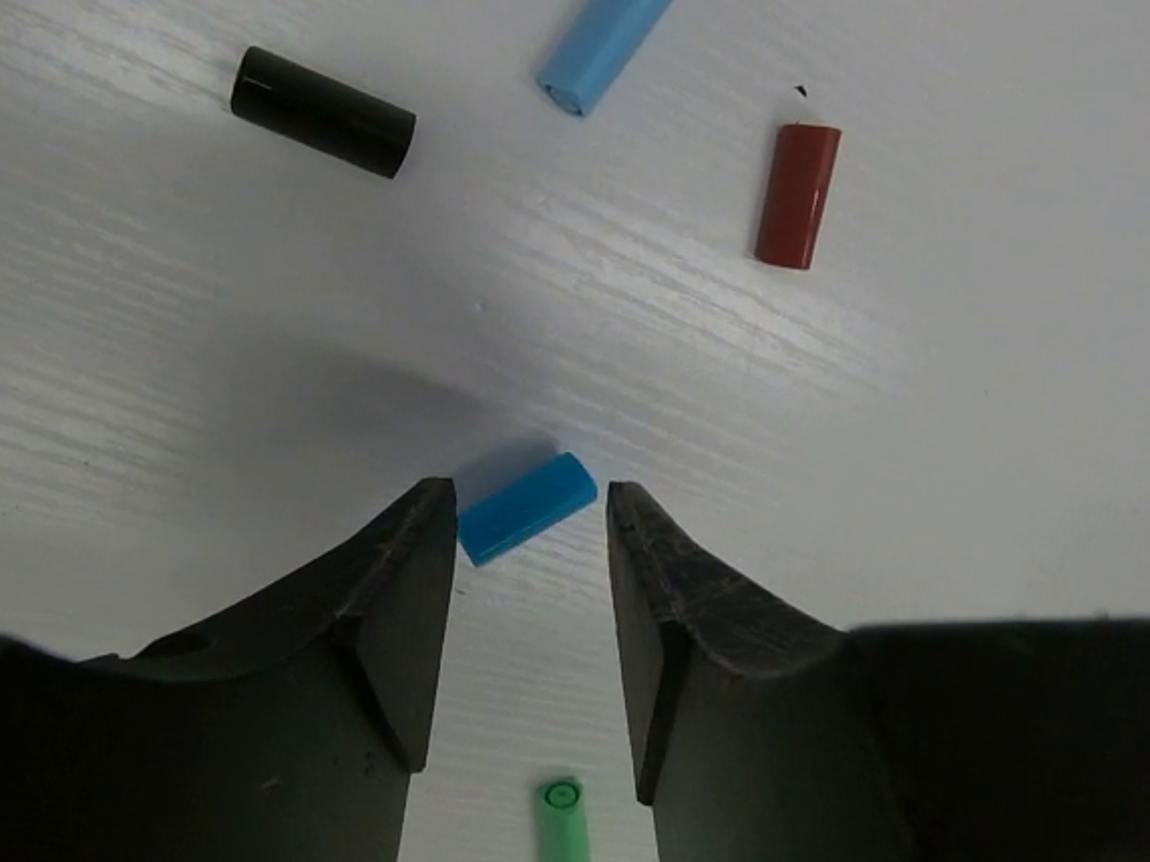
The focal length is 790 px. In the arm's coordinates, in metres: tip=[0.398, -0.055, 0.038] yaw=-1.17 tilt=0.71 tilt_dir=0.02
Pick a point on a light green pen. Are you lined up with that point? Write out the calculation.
Light green pen: at (561, 810)
Going straight down, the gripper lands at: (499, 457)
Gap right in the image ≈ 0.014 m
Gap up in the image ≈ -0.097 m
Image right, in the arm's axes = (cos(yaw), sin(yaw)) = (cos(-1.17), sin(-1.17)) = (0.390, -0.921)
Image up, in the arm's axes = (-sin(yaw), cos(yaw)) = (0.921, 0.390)
Move = gap right × image right + gap up × image up = 0.014 × (0.390, -0.921) + (-0.097) × (0.921, 0.390) = (-0.084, -0.051) m
Target = tip + move = (0.398, -0.055) + (-0.084, -0.051) = (0.314, -0.106) m
Length of the move = √((-0.084)² + (-0.051)²) = 0.098 m
Lined up (within 0.02 m)? 0.098 ≥ 0.02, so no
